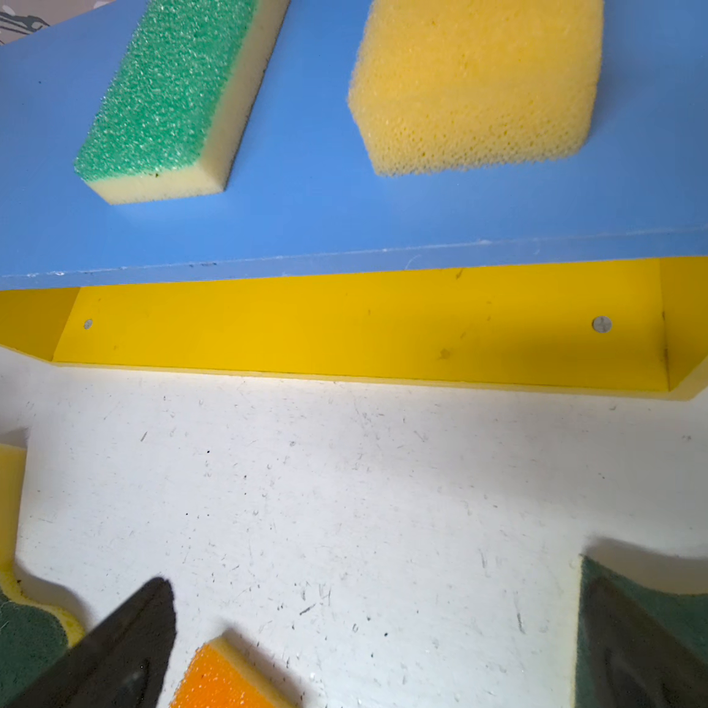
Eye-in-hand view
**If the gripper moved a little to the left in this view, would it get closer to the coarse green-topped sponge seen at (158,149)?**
yes

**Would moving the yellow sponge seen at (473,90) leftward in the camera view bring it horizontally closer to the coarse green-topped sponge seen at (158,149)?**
yes

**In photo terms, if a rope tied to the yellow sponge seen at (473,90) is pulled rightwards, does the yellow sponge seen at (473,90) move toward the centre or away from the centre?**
away from the centre

